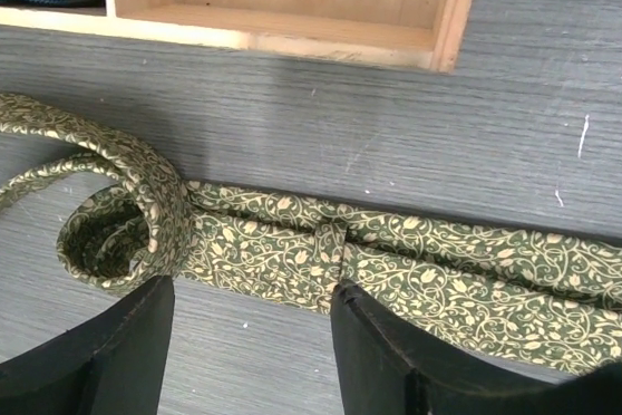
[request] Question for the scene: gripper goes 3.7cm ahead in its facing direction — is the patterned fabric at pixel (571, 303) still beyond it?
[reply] no
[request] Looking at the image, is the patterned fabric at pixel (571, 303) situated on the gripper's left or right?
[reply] right
